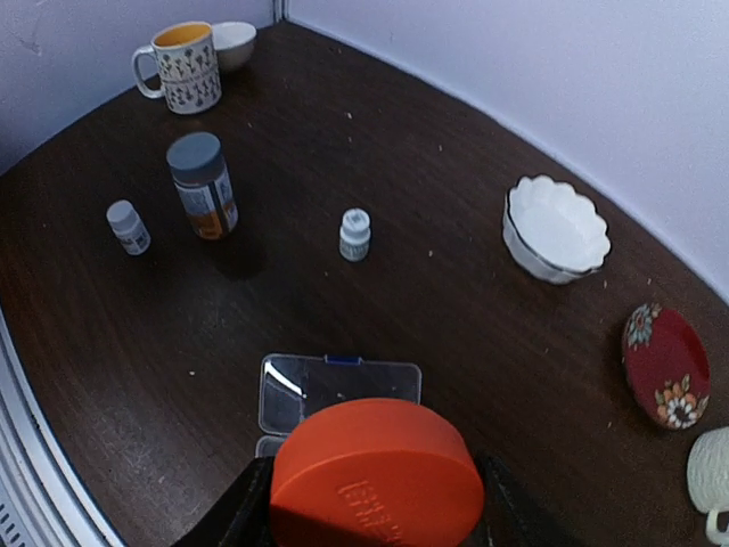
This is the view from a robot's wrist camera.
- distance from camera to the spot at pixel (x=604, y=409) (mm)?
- 329 millimetres.
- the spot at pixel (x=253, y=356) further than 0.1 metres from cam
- Yes.
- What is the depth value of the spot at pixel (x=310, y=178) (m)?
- 0.450 metres.
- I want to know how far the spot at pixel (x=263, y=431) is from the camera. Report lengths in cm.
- 29.7 centimetres.
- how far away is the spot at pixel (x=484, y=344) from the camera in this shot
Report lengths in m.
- 0.359 metres.
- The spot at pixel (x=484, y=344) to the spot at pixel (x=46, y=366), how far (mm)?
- 449 millimetres.
